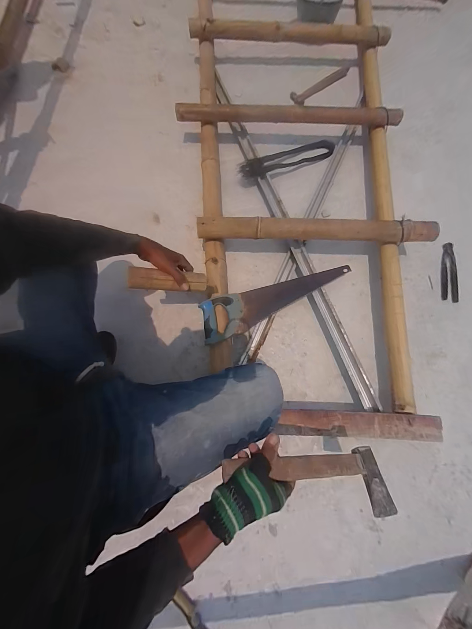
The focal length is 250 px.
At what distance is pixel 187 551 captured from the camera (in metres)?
0.37

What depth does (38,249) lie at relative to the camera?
44.7 cm

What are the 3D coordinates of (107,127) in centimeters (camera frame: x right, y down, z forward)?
(-54.4, -79.7, 103.5)

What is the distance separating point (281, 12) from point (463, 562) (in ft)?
7.88

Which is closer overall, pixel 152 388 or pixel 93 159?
pixel 152 388

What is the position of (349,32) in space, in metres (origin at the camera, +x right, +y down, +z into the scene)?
(0.489, -1.213, 0.997)

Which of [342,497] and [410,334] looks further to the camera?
[410,334]

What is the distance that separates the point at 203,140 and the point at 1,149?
0.80 m

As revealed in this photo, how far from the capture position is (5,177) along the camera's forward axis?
1.01 meters

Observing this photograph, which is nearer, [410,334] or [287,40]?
[410,334]

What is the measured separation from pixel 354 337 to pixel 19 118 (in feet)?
5.25

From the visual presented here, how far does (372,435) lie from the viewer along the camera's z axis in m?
0.64

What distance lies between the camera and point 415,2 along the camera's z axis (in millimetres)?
1166

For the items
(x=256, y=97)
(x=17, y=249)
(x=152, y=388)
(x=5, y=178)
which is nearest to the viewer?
(x=17, y=249)

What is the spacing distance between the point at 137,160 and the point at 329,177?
2.576 ft

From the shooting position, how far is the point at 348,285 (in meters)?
0.85

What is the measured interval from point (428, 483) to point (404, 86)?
5.242 ft

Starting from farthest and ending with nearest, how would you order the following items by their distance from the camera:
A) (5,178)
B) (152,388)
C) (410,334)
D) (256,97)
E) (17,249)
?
(256,97) > (5,178) > (410,334) > (152,388) > (17,249)

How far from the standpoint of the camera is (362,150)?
975 millimetres

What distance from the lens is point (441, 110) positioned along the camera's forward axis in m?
1.04

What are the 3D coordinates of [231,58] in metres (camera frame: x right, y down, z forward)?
(-0.021, -1.215, 1.121)

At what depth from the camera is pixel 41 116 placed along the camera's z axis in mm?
1071

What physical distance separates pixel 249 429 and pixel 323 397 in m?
0.35
